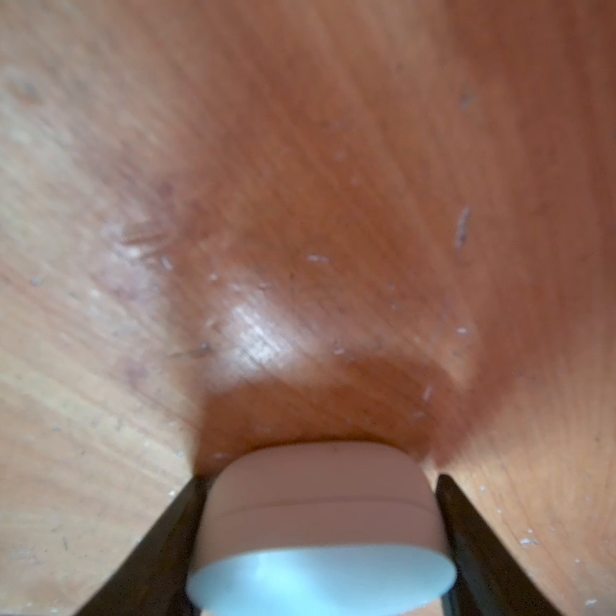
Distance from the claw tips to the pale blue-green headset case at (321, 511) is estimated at 1.1 inches.
